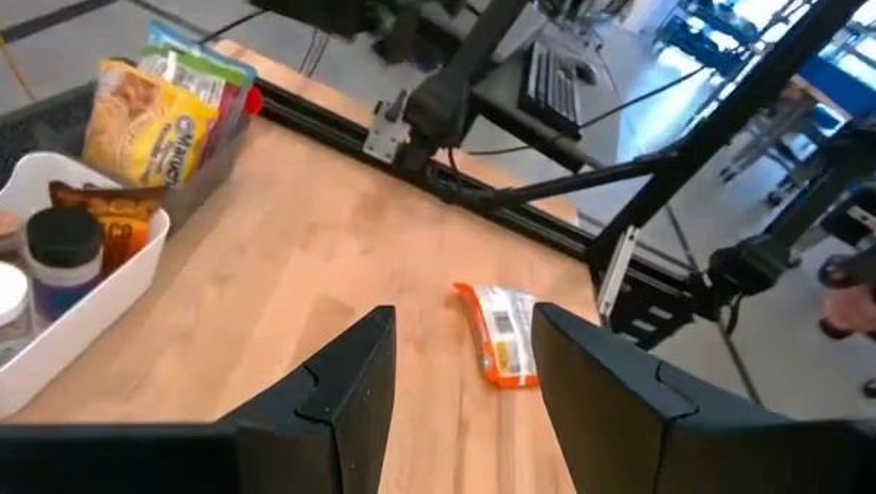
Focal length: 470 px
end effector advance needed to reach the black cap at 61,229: 22.1 cm
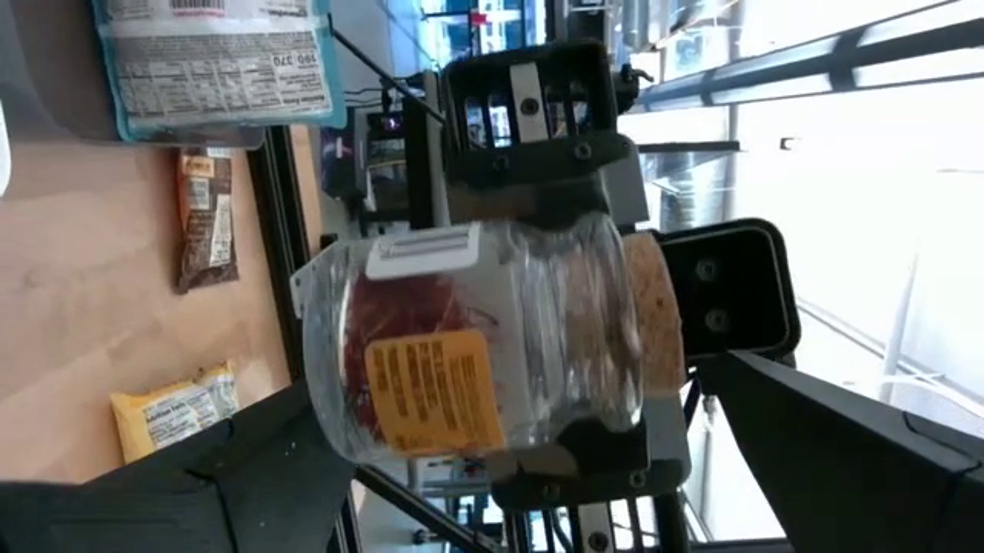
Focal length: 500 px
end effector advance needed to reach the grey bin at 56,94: 20.4 cm
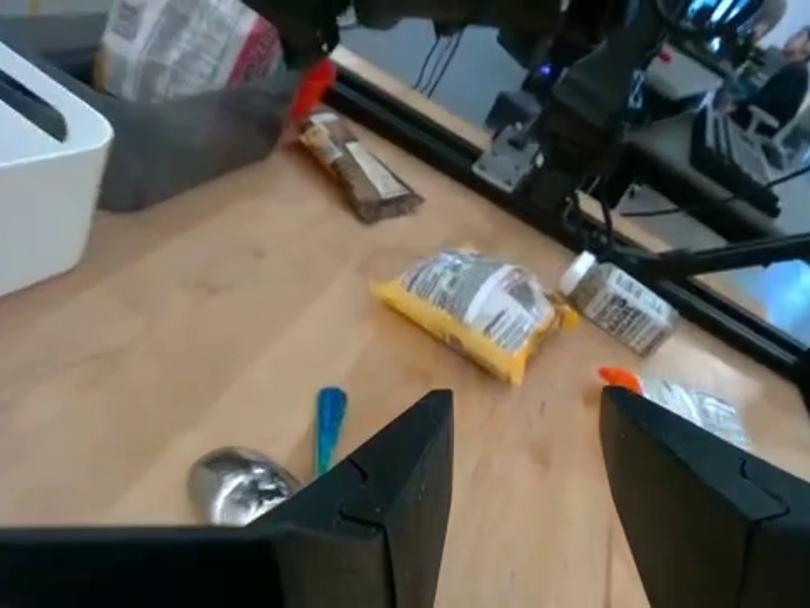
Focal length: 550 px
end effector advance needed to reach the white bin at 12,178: 13.4 cm
